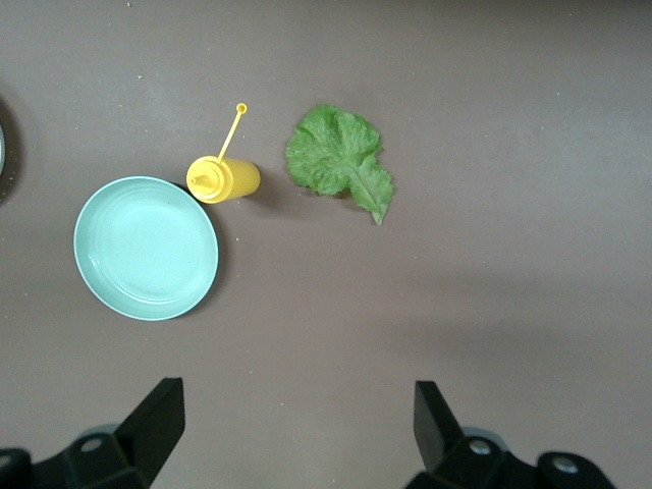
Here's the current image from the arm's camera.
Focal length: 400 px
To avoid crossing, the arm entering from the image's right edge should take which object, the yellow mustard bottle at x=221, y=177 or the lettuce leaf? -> the lettuce leaf
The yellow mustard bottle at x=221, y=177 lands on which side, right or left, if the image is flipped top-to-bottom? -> left
